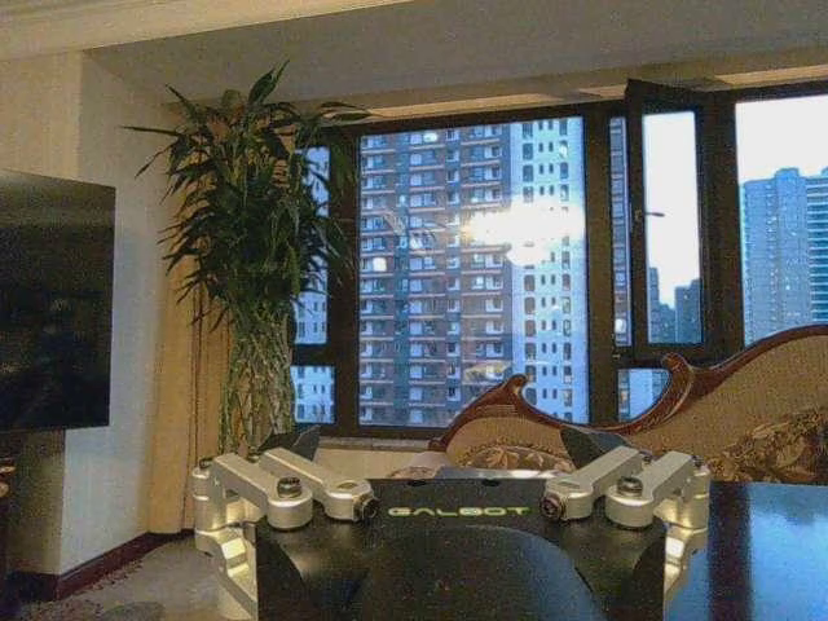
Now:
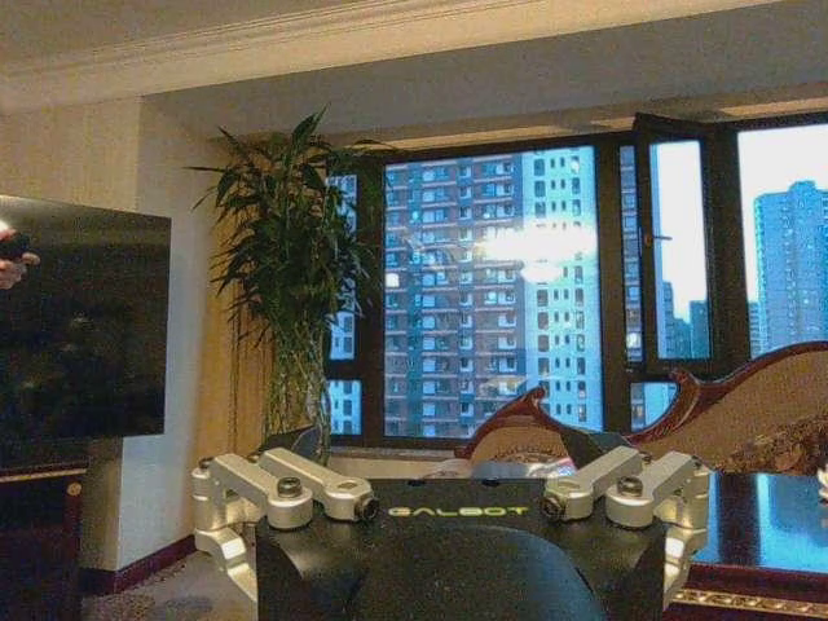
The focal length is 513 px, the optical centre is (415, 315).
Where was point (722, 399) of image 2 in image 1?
[718, 386]
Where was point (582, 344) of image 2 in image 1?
[569, 330]
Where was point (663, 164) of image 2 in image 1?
[655, 137]
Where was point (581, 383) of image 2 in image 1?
[567, 368]
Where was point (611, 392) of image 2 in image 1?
[597, 377]
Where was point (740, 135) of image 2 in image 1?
[738, 105]
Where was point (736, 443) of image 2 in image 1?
[733, 435]
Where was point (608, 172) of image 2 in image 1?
[598, 145]
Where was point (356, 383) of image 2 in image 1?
[326, 369]
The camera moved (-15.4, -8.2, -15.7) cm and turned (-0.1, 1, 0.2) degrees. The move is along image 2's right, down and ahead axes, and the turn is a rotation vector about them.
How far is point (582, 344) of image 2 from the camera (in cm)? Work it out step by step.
Same point in image 1: (569, 330)
Lens distortion: small
Without the rotation = (569, 330) rotated by (0.1, -1, -0.2) degrees = (559, 329)
Shift in x = 559 - 582 = -23 px
Pixels from centre = 559 - 415 = 144 px
Depth = (focal length * move right - pixels from centre * move ahead) / shift = (513 * (-15.4) - 144 * (-15.7)) / (-23) = (-7900.2 - (-2260.8)) / (-23) = -5639.4 / (-23) = 245.2 cm
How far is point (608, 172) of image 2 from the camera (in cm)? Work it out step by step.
Same point in image 1: (598, 145)
Lens distortion: small
Without the rotation = (598, 145) rotated by (0.1, -1, -0.2) degrees = (587, 144)
Shift in y = 144 - 172 = -28 px
Pixels from centre = 144 - 315 = -171 px
Depth = (focal length * move down - pixels from centre * move ahead) / shift = (513 * (-8.2) - (-171) * (-15.7)) / (-28) = (-4206.6 - 2684.7) / (-28) = -6891.3 / (-28) = 246.1 cm
